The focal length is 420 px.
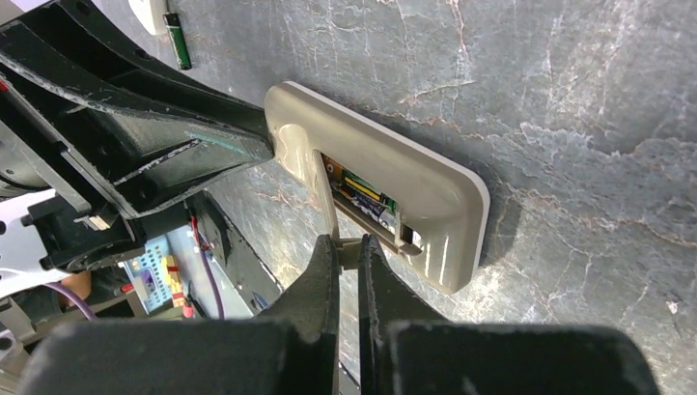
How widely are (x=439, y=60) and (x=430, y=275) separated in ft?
0.251

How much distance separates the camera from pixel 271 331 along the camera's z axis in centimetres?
3.4

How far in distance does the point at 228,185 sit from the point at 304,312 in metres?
0.318

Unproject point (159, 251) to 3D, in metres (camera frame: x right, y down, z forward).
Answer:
(-0.372, 0.107, 0.829)

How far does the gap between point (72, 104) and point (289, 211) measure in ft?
0.458

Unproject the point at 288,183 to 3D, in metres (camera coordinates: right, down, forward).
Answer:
(-0.039, -0.009, 0.270)

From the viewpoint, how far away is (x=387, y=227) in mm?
173

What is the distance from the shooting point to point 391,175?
0.494 feet

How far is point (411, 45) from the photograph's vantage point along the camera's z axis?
0.143 m

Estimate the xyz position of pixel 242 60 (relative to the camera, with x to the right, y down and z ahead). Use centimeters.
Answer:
(-6.4, -8.4, 25.5)

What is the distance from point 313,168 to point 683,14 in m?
0.137

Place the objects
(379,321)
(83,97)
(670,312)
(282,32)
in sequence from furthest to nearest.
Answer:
(282,32)
(83,97)
(670,312)
(379,321)

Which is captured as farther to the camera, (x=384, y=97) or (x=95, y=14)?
(x=95, y=14)

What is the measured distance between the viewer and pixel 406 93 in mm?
154

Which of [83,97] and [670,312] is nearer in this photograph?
[670,312]

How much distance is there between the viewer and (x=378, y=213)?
174 mm

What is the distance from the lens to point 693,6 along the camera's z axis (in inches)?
3.17

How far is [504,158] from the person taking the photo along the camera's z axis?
13.0cm

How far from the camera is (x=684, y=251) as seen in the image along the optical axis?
98mm

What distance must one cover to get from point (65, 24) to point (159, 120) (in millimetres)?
68

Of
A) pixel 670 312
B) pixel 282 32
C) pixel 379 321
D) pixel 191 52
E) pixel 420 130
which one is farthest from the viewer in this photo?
pixel 191 52

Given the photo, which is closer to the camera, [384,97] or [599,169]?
[599,169]

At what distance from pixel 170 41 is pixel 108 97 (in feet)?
0.635
